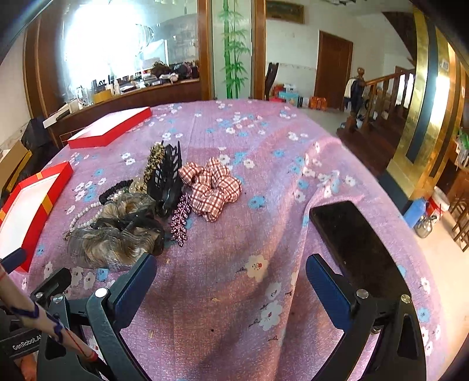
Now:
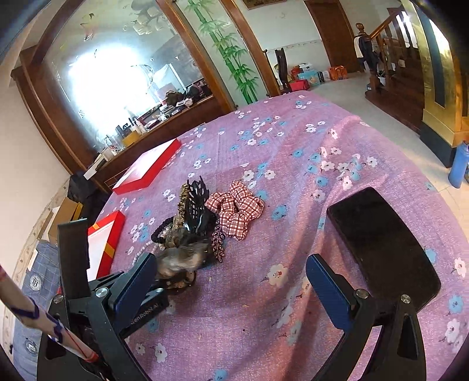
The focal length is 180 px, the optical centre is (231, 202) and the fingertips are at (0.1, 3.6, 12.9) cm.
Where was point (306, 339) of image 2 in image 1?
[290, 342]
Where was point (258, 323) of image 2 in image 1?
[232, 323]
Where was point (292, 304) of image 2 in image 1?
[281, 301]
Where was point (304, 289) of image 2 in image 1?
[292, 286]
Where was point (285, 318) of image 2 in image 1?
[273, 318]
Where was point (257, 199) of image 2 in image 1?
[238, 181]
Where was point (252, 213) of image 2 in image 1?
[232, 195]
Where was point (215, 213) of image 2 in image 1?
[187, 184]
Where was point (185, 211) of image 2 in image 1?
[151, 176]
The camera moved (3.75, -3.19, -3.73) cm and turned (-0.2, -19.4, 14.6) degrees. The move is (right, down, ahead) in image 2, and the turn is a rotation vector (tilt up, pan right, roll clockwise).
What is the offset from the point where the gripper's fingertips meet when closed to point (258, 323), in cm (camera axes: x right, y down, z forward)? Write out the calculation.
Match in image 1: (232, 323)
Lens distortion: significant, but it mostly cancels in the depth
Corrected for the turn = (232, 323) rotated by (0.2, 19.4, -14.6) degrees = (329, 321)
Disparity in x = 329 − 258 = 71 px
Pixels from centre = 329 − 231 = 98 px
Depth = (focal length × move right − pixels from centre × move ahead) / disparity = (180 × 3.75 − 98 × (-3.73)) / 71 = (675 − (-365.54)) / 71 = 1040.54 / 71 = 14.7 cm
Right of the camera ≈ 2.7 cm
Down from the camera ≈ 12.0 cm
From the fingertips = (right, down, depth) − fingertips = (2.7, 12.0, 14.7) − (0.1, 3.6, 12.9) = (2.6, 8.4, 1.8) cm
Would the fingertips close on that exact spot? no
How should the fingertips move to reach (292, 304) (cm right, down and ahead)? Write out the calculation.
Match in image 1: (281, 301)
Lens distortion: significant, but it mostly cancels in the depth
Corrected for the turn = (281, 301) rotated by (0.2, 19.4, -14.6) degrees = (387, 293)
Disparity in x = 387 − 292 = 95 px
Pixels from centre = 387 − 231 = 156 px
Depth = (focal length × move right − pixels from centre × move ahead) / disparity = (180 × 3.75 − 156 × (-3.73)) / 95 = (675 − (-581.88)) / 95 = 1256.88 / 95 = 13.2 cm
Right of the camera ≈ 5.4 cm
Down from the camera ≈ 8.8 cm
From the fingertips = (right, down, depth) − fingertips = (5.4, 8.8, 13.2) − (0.1, 3.6, 12.9) = (5.3, 5.2, 0.3) cm
Would the fingertips close on that exact spot? no
